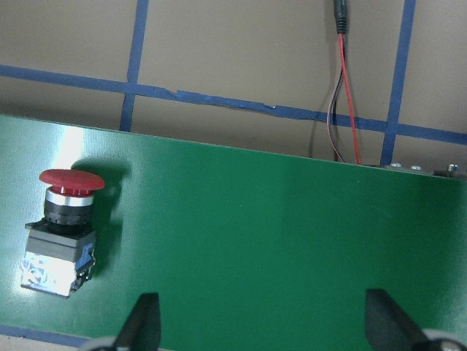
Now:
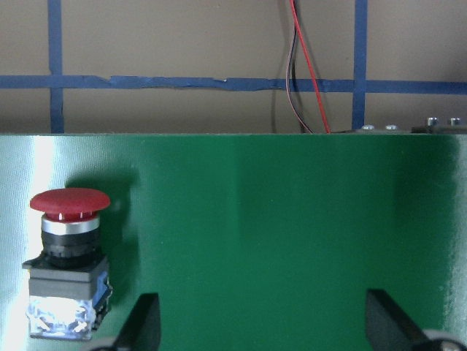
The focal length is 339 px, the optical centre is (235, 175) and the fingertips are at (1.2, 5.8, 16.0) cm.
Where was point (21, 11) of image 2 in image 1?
[111, 26]
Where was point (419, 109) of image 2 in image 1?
[443, 155]
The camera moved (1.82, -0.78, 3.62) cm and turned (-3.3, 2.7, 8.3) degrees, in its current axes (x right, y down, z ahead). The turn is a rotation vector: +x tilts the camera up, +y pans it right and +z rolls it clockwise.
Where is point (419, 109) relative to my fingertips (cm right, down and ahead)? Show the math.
In image 1: (443, 155)
Lens distortion: small
Corrected for the turn = (443, 155) rotated by (3.3, -2.7, -8.3) degrees = (417, 108)
Parallax in x = 417 - 419 = -2 px, too small to triangulate
Depth ≈ 27.4 cm
Right of the camera = (x - centre x) × depth / focal length = (419 - 235) × 27.4 / 339 = 14.9 cm
Down from the camera = (y - centre y) × depth / focal length = (109 - 175) × 27.4 / 339 = -5.3 cm
Offset = (right, down, depth) - fingertips = (14.9, -5.3, 27.4) - (1.2, 5.8, 16.0) = (13.7, -11.1, 11.4) cm
Between the fingers? no
